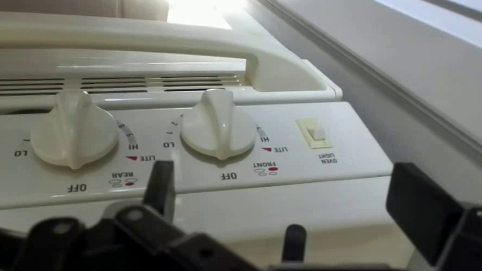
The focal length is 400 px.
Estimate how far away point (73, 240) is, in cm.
10.3
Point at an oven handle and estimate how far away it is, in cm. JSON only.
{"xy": [277, 72], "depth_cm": 32.1}
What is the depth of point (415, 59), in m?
0.288
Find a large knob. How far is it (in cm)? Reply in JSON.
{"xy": [74, 137], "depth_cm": 22.5}
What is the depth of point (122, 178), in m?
0.234
